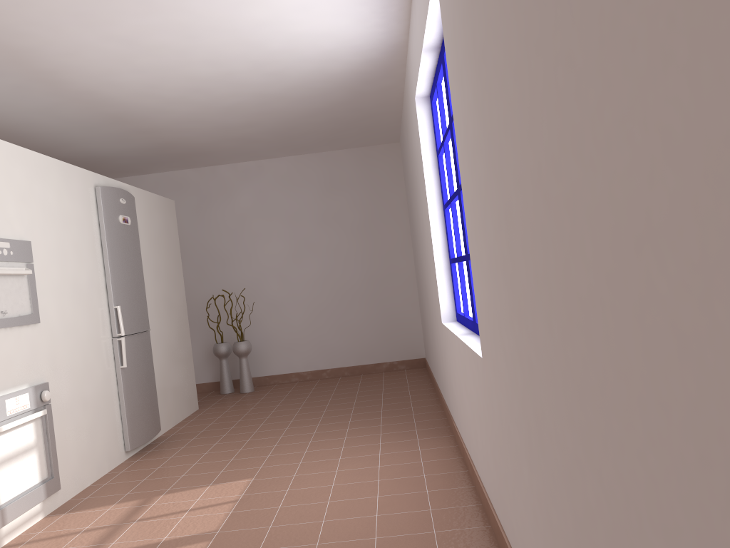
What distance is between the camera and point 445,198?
12.9 feet

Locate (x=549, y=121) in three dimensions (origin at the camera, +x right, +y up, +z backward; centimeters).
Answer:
(31, 26, -107)

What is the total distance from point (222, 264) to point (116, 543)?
4465 millimetres

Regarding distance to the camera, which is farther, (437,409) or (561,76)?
(437,409)

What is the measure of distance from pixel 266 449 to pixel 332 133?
10.7ft

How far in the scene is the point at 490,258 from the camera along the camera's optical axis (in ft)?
6.06

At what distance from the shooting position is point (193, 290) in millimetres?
7082

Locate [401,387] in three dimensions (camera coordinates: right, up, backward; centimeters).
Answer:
(33, -106, -587)

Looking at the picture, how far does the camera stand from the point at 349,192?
23.0 feet

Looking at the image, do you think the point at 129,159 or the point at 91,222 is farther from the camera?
the point at 129,159

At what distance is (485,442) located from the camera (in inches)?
97.2

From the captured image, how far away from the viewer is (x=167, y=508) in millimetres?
3228

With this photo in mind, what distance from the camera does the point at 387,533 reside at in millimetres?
2585

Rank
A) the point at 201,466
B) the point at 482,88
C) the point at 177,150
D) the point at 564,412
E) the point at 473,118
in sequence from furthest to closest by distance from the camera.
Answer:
the point at 177,150, the point at 201,466, the point at 473,118, the point at 482,88, the point at 564,412

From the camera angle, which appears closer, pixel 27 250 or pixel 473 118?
pixel 473 118

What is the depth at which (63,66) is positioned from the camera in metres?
3.72

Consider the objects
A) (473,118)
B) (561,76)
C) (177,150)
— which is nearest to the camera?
(561,76)

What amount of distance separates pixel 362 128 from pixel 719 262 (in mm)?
5745

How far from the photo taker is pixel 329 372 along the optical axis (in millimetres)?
7010

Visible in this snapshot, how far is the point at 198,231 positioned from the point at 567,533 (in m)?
6.30

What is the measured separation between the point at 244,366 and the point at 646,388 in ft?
20.2

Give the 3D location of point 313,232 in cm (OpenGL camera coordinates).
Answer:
(-58, 46, -704)

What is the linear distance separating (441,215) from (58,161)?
2404mm
